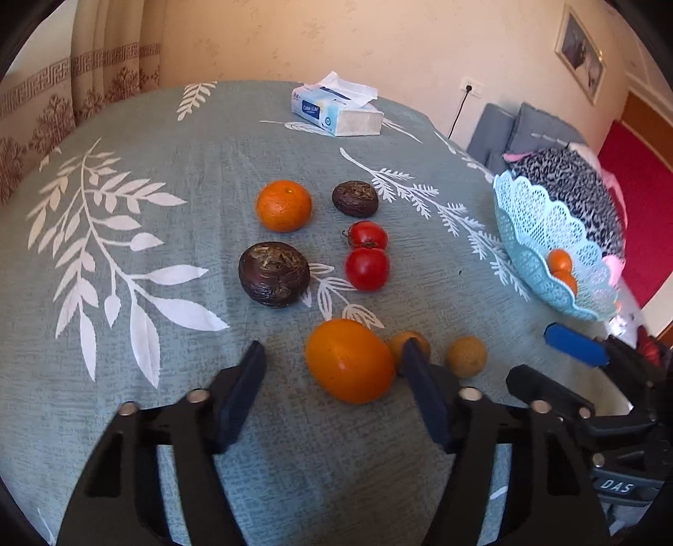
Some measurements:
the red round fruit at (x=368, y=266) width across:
1.1 inches
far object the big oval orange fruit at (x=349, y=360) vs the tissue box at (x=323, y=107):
The tissue box
